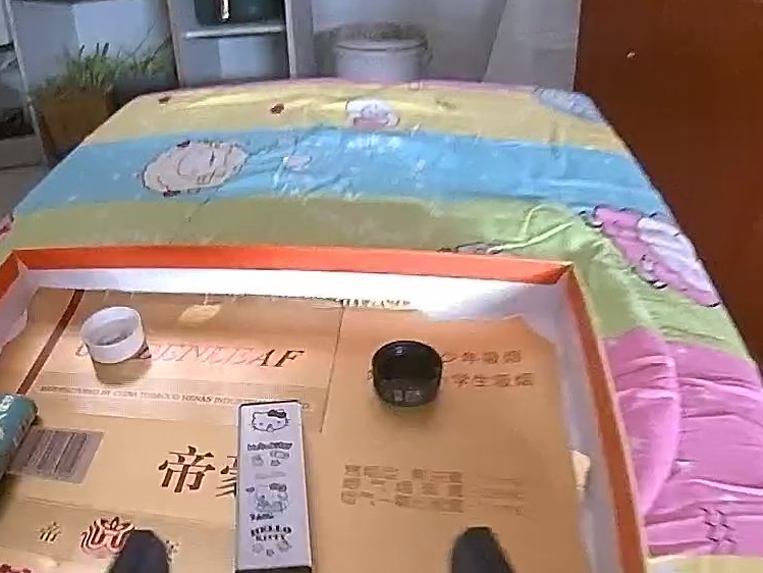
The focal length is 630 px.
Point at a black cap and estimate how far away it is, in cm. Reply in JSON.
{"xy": [405, 372], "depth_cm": 26.1}
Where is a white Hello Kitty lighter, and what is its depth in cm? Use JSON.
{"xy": [276, 497], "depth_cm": 21.4}
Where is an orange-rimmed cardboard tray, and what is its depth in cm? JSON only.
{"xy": [612, 444], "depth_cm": 20.7}
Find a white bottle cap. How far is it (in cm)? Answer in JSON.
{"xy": [113, 333], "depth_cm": 29.1}
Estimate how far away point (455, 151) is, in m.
0.45
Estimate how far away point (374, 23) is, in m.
1.80
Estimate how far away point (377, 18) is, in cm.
179.9
